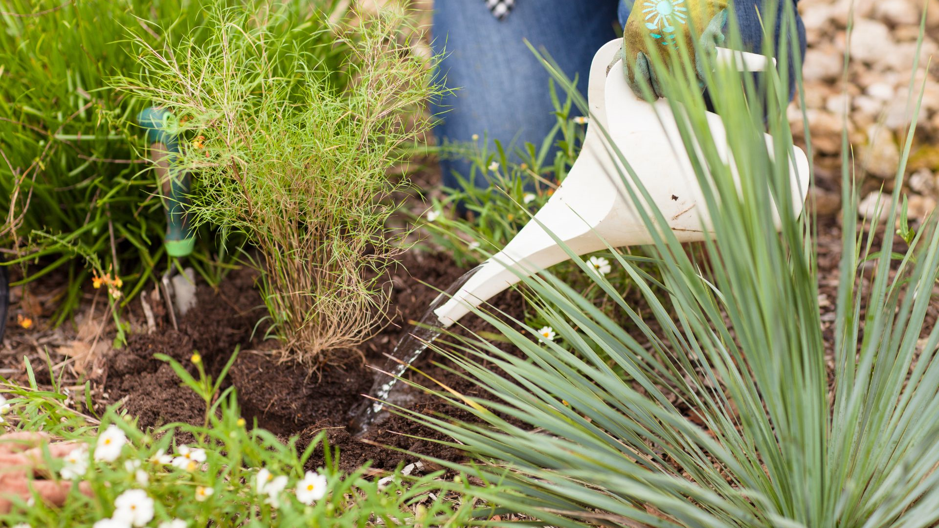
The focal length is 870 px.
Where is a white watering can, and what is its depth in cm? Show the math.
Pixel: (606, 191)
Opposite edges: (436, 316), (766, 65)
Span in pixels = √((766 - 436)² + (316 - 65)²) = 415 px
Real span ≈ 34.3 cm
Distance = focal length · real span / span in pixels = 870 · 34.3 / 415 = 71.9 cm
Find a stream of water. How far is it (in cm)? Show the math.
Pixel: (402, 360)
Opposite edges: (353, 433), (477, 266)
Span in pixels = √((477 - 353)² + (433 - 266)²) = 208 px
Real span ≈ 19.9 cm
Distance = focal length · real span / span in pixels = 870 · 19.9 / 208 = 83.2 cm
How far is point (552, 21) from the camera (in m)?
1.238
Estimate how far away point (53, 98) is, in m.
0.938
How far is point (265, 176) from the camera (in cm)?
72.3
